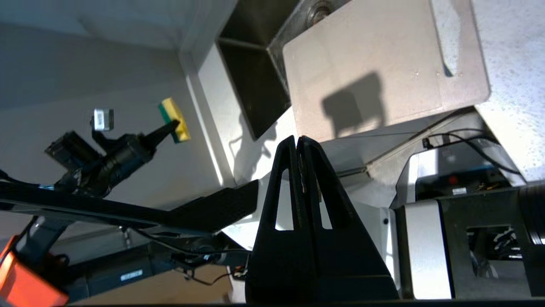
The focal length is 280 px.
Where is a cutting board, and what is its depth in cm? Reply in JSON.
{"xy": [369, 80], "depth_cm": 53.6}
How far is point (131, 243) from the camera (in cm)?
70.7
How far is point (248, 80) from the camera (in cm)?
94.8
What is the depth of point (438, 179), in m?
1.084
